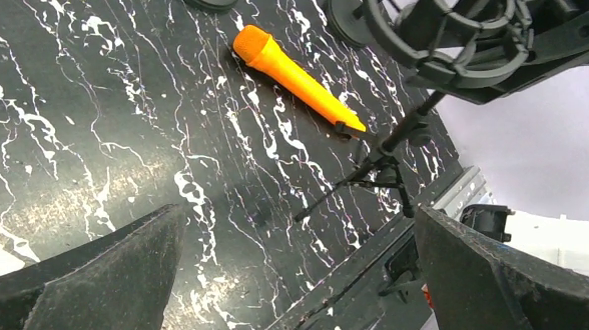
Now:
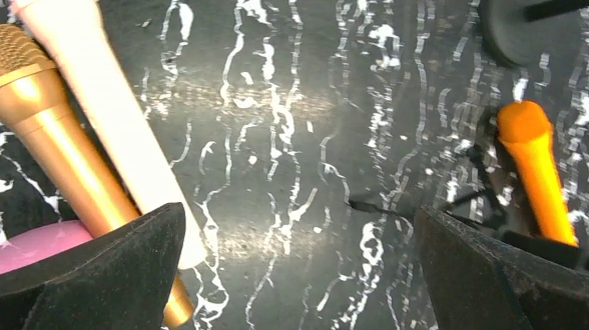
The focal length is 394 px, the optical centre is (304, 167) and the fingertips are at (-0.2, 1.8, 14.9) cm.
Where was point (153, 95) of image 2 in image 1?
out of view
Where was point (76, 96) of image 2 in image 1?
out of view
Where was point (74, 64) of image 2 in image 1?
out of view
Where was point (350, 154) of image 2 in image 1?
[123, 127]
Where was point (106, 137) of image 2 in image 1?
out of view
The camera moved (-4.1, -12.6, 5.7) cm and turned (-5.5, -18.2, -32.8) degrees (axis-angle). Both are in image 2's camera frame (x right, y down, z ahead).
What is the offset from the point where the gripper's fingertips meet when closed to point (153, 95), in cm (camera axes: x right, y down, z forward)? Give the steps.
Same point in image 1: out of view, so can't triangulate
Depth by eye ≈ 29.8 cm
Right of the camera = (x − centre x) × depth / focal length = (153 − 304) × 29.8 / 394 = -11.4 cm
Down from the camera = (y − centre y) × depth / focal length = (95 − 167) × 29.8 / 394 = -5.4 cm
From the fingertips = (right, down, depth) − fingertips = (-11.4, -5.4, 29.8) − (-0.2, 1.8, 14.9) = (-11.2, -7.2, 14.9) cm
If I closed now, would that point be between the fingertips? no
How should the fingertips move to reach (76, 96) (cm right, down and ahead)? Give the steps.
Same point in image 1: out of view, so can't triangulate
Depth by eye ≈ 25.5 cm
Right of the camera ≈ -14.9 cm
Down from the camera ≈ -4.7 cm
From the fingertips = (right, down, depth) − fingertips = (-14.9, -4.7, 25.5) − (-0.2, 1.8, 14.9) = (-14.7, -6.5, 10.6) cm
If I closed now, would that point be between the fingertips? no
